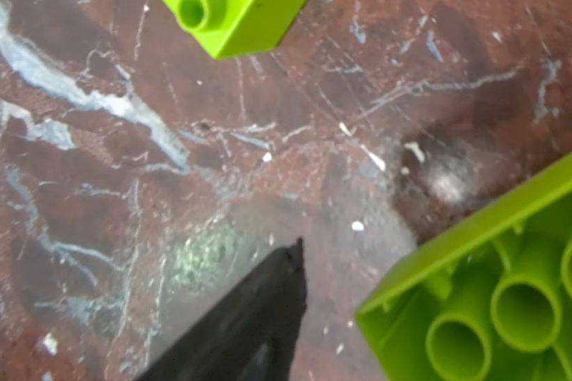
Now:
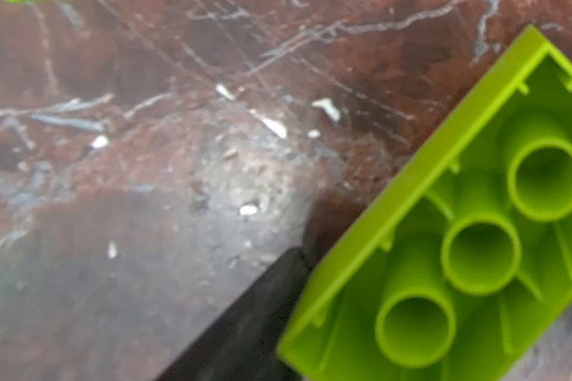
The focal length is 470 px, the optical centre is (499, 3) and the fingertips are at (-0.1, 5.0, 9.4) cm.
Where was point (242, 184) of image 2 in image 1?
[353, 204]
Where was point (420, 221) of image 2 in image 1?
[484, 255]
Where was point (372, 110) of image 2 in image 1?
[449, 156]
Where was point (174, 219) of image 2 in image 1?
[309, 224]
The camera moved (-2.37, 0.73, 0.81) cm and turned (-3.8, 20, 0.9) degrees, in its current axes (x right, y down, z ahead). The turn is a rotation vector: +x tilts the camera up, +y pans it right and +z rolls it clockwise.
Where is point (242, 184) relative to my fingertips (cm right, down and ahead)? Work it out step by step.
Match in image 1: (353, 204)
Lens distortion: small
Corrected for the turn = (353, 204) rotated by (3.8, -20, -0.9) degrees = (154, 207)
Parallax in x = 154 - 242 = -88 px
Pixels from centre = 154 - 499 = -345 px
Depth = (focal length × move right - pixels from centre × move ahead) / parallax = (470 × (-2.37) - (-345) × 0.81) / (-88) = (-1113.9 - (-279.45)) / (-88) = -834.45 / (-88) = 9.5 cm
Right of the camera ≈ -5.2 cm
Down from the camera ≈ 3.4 cm
From the fingertips = (right, down, depth) - fingertips = (-5.2, 3.4, 9.5) - (-0.1, 5.0, 9.4) = (-5.1, -1.6, 0.1) cm
Between the fingers? no
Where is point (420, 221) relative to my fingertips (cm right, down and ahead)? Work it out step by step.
Match in image 1: (484, 255)
Lens distortion: small
Corrected for the turn = (484, 255) rotated by (3.8, -20, -0.9) degrees = (318, 234)
Parallax in x = 318 - 420 = -102 px
Pixels from centre = 318 - 499 = -181 px
Depth = (focal length × move right - pixels from centre × move ahead) / parallax = (470 × (-2.37) - (-181) × 0.81) / (-102) = (-1113.9 - (-146.61)) / (-102) = -967.29 / (-102) = 9.5 cm
Right of the camera ≈ -1.6 cm
Down from the camera ≈ 4.1 cm
From the fingertips = (right, down, depth) - fingertips = (-1.6, 4.1, 9.5) - (-0.1, 5.0, 9.4) = (-1.5, -0.9, 0.1) cm
Between the fingers? yes
